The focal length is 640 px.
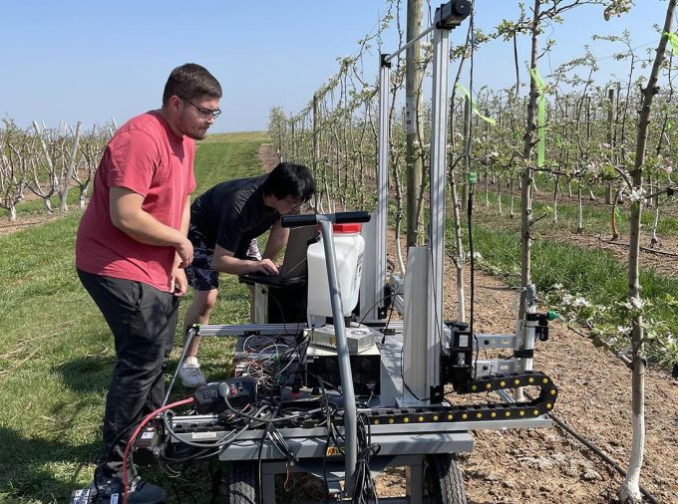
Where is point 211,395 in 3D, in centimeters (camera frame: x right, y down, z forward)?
(-47, 53, 237)

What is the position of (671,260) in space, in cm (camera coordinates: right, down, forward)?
(381, 10, 732)

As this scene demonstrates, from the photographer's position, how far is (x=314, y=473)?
2.24m

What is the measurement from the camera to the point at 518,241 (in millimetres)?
8172

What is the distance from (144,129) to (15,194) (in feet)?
52.1

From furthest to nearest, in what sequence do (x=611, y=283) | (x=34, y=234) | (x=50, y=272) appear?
1. (x=34, y=234)
2. (x=50, y=272)
3. (x=611, y=283)

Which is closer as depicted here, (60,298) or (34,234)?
(60,298)

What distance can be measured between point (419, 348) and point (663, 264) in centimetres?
580

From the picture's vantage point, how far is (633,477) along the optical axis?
2549mm

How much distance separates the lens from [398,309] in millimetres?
3555

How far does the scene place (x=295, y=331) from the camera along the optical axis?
11.7 feet

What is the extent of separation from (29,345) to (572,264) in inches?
202

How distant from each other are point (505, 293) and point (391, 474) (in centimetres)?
355

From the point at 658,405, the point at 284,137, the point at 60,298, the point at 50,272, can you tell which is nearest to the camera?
the point at 658,405

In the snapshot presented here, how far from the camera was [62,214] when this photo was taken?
16031 millimetres

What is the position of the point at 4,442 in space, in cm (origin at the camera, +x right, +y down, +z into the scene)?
(-182, 104, 348)

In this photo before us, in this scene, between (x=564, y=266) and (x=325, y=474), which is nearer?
(x=325, y=474)

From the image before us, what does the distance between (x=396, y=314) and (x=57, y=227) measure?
34.7 feet

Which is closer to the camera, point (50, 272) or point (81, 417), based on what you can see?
point (81, 417)

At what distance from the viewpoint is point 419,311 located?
234 centimetres

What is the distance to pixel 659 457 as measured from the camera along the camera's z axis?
3.01 metres

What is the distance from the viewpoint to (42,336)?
563cm

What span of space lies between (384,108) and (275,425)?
6.66ft
